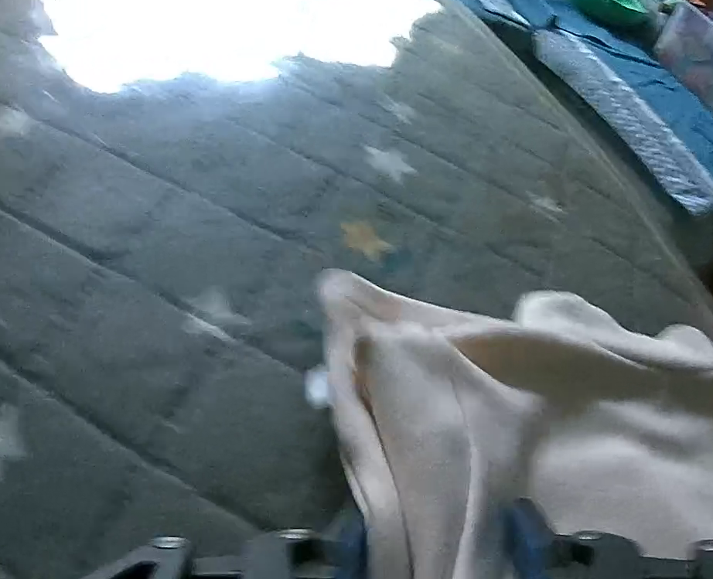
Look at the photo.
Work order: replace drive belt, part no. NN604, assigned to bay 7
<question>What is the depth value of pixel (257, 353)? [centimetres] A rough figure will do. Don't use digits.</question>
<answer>Twenty centimetres.</answer>
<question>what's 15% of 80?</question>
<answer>12</answer>
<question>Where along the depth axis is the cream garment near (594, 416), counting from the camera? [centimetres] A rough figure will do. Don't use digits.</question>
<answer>Nineteen centimetres.</answer>
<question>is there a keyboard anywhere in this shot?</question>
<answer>No, there's no keyboard in view.</answer>
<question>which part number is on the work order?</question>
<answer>NN604</answer>
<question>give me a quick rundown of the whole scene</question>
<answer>A cream piece of fabric lies bunched up on a grey-green quilted surface printed with stars, with dark gripper parts along the bottom edge. Bright glare washes out the top left, and some blue fabric and a few colorful items sit in the top right corner.</answer>
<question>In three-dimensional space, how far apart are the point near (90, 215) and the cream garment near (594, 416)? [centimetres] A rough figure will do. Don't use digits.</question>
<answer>Twenty-two centimetres.</answer>
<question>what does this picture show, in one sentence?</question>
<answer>A wrist camera view of a gripper at a crumpled cream cloth on a dark quilted surface with a star pattern.</answer>
